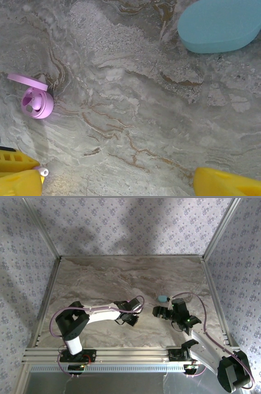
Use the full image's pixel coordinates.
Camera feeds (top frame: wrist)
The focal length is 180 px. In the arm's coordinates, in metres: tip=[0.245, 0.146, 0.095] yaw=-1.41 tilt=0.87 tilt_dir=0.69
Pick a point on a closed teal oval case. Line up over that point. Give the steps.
Closed teal oval case: at (220, 25)
Spot straight below the gripper: (163, 169)
Gap right in the picture ≈ 0.063 m
Gap up in the picture ≈ 0.104 m
Picture right, in the arm's axes = (cos(yaw), sin(yaw)) = (cos(-1.41), sin(-1.41)) = (0.160, -0.987)
Picture up, in the arm's axes = (-sin(yaw), cos(yaw)) = (0.987, 0.160)
Move = gap right × picture right + gap up × picture up = 0.063 × (0.160, -0.987) + 0.104 × (0.987, 0.160) = (0.113, -0.046) m
Target = tip + move = (0.245, 0.146) + (0.113, -0.046) = (0.358, 0.100) m
Length of the move = √(0.113² + (-0.046)²) = 0.122 m
Lined up to begin with (within 0.02 m)? 0.122 ≥ 0.02, so no
